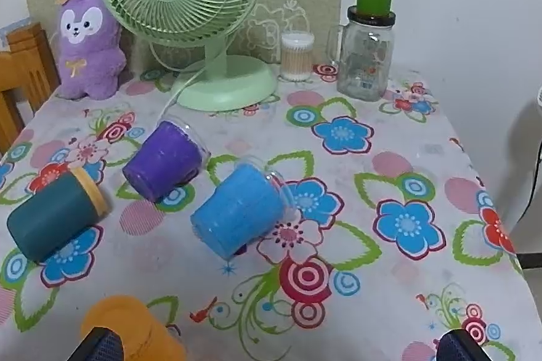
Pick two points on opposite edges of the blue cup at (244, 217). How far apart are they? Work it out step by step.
True span ≈ 6.1 cm
Opposite edges: (215, 188), (262, 235)
Span in the image = sqrt((262 - 215)^2 + (235 - 188)^2) = 66 px
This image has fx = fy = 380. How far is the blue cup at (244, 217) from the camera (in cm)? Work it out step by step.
Distance from the camera = focal length * true span / span in the image = 380 * 6.1 / 66 = 35.1 cm
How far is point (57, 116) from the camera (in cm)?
55.9
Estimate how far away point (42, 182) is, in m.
0.45
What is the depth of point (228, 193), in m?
0.34
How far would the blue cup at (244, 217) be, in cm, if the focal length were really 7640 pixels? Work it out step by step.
Distance from the camera = focal length * true span / span in the image = 7640 * 6.1 / 66 = 706.1 cm
